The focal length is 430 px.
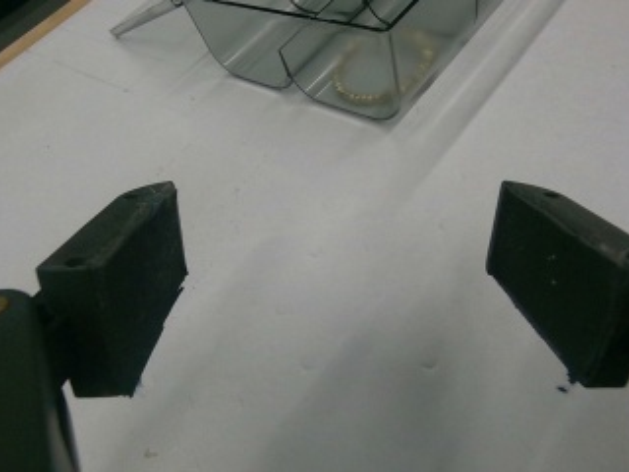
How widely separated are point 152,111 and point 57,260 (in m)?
0.186

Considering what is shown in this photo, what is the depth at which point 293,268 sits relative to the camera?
6.02 inches

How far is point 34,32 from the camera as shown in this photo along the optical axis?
0.409m

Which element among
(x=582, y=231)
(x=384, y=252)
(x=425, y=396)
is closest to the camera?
(x=582, y=231)

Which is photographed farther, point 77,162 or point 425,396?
point 77,162

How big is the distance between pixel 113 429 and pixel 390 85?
15.3 centimetres

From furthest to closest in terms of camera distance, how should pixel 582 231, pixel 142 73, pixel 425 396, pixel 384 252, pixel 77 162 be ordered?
pixel 142 73
pixel 77 162
pixel 384 252
pixel 425 396
pixel 582 231

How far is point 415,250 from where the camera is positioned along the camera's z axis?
0.143m

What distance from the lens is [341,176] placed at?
0.171 metres

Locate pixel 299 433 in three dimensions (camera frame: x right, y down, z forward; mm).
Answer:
(-4, 56, 121)

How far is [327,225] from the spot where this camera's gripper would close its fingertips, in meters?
0.052

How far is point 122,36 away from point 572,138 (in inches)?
11.66

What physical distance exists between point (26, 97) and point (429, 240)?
11.58 inches

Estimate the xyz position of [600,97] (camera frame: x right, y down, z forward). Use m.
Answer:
(0.107, -0.052, 0.158)

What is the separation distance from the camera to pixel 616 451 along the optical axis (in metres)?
0.100

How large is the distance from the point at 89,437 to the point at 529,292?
5.43 inches

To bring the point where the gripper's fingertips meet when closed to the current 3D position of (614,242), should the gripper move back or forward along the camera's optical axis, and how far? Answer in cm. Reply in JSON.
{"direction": "back", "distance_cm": 3.5}

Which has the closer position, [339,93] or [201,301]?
[201,301]

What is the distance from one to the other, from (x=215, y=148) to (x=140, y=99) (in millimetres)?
79

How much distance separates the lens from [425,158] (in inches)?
6.48

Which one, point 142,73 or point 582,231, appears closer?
point 582,231

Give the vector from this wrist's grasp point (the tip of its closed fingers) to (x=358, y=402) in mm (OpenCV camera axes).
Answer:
(8, 52, 14)

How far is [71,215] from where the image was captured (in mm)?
204

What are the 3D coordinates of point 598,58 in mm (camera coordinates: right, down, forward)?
(113, -71, 169)

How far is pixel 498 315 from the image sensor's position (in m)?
0.124

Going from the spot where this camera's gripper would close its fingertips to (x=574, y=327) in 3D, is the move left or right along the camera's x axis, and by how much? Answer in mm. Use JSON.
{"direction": "right", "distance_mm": 43}

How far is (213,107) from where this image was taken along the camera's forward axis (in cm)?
22.2
